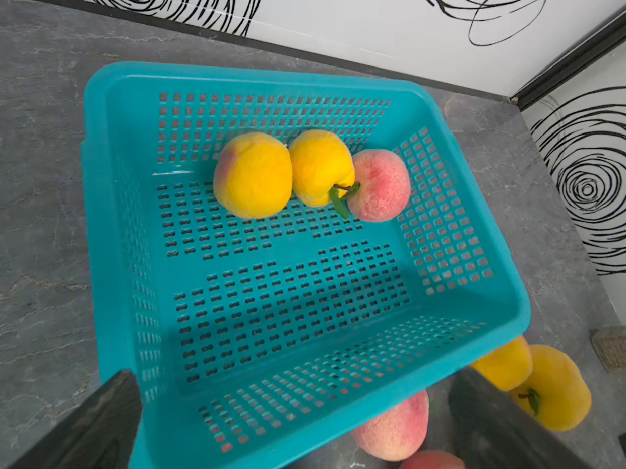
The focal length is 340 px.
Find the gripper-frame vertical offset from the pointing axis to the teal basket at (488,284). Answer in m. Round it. 0.14 down
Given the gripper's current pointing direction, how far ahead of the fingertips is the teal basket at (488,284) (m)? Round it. 0.20
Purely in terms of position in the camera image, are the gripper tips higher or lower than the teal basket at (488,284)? lower
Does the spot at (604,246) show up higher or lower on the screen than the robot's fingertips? higher
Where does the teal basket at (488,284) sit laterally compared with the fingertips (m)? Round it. 0.20 right
